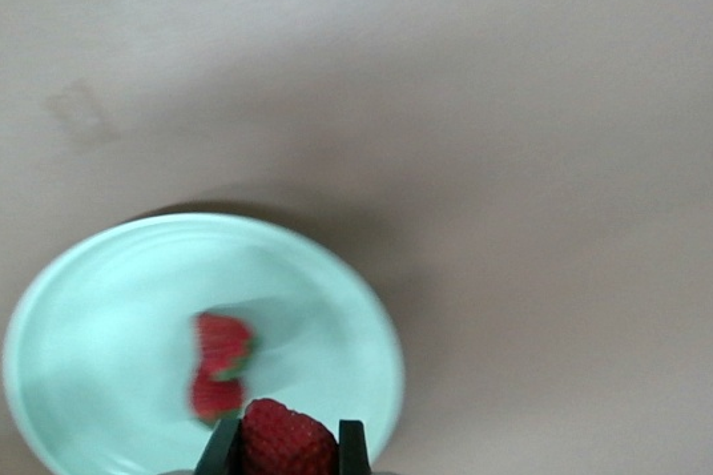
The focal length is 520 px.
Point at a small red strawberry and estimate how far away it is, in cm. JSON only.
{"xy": [214, 401], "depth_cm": 26.3}
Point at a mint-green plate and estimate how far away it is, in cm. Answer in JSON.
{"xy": [99, 349], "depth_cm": 27.2}
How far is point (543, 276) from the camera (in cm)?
27.9
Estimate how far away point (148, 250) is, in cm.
24.8
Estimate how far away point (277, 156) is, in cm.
24.5
